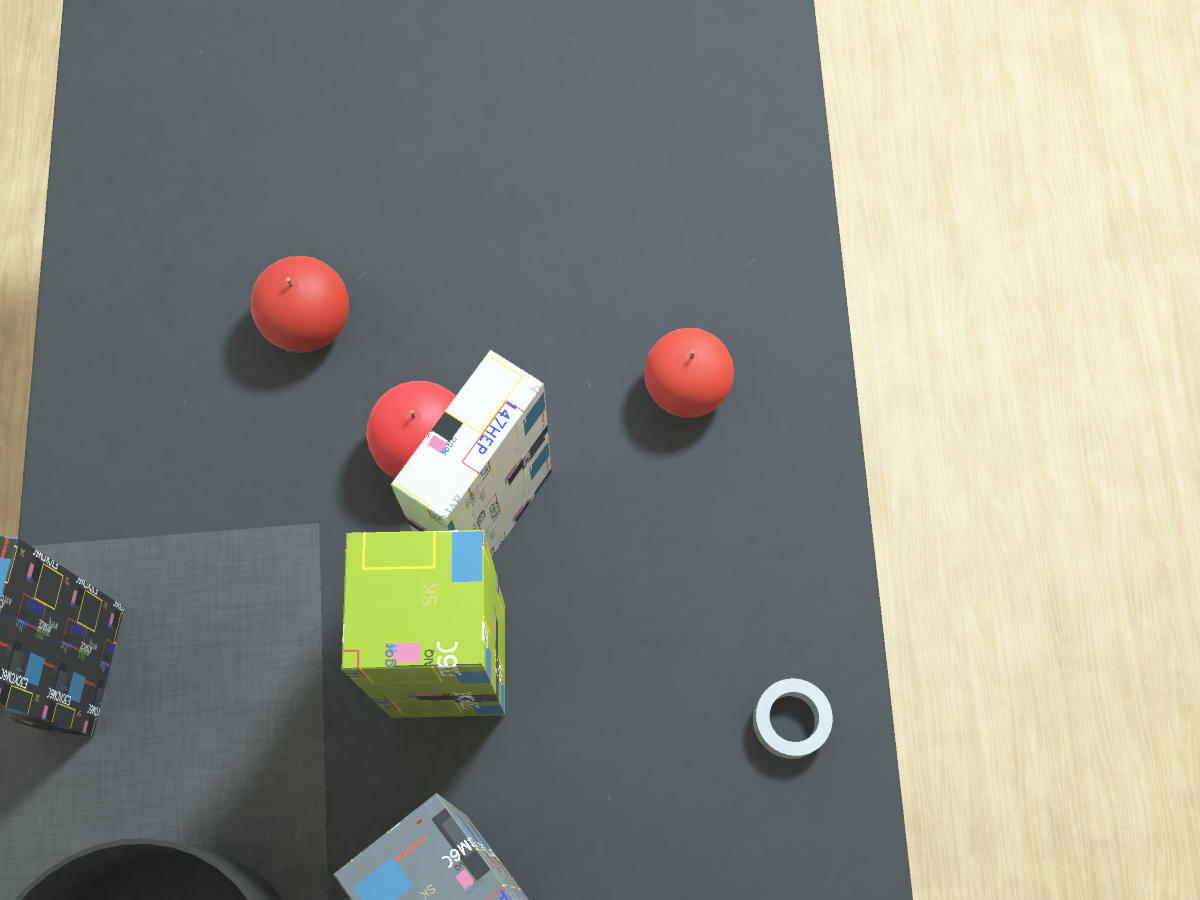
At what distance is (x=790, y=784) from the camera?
0.906 meters

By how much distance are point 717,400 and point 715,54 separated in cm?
29.8

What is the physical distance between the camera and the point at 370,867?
0.704 m

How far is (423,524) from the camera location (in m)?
0.835

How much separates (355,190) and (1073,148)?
1.050 metres

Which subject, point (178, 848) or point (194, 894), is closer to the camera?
point (178, 848)

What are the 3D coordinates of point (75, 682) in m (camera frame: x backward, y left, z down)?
(-0.869, 0.325, 0.144)

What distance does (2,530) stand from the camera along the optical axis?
1571 millimetres

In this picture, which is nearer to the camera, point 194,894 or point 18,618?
point 18,618

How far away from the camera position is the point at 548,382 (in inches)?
39.00

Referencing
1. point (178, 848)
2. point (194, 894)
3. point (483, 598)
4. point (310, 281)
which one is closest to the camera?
point (483, 598)

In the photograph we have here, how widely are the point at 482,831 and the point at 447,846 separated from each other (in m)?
0.193

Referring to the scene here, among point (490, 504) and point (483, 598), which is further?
point (490, 504)

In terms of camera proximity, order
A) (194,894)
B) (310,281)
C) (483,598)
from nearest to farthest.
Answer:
(483,598) < (194,894) < (310,281)

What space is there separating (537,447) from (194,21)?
1.542 feet

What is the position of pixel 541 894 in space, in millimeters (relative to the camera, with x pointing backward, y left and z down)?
(-884, 37, 280)

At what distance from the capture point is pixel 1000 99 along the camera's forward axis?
175.3 centimetres

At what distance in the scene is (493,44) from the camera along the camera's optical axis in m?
1.076

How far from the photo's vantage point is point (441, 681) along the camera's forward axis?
2.546 feet

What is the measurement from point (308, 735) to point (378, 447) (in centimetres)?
19.3

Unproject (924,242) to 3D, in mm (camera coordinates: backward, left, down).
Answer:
(-1691, -391, -250)

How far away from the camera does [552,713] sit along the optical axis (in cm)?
91.9

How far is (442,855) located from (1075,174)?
1328 mm
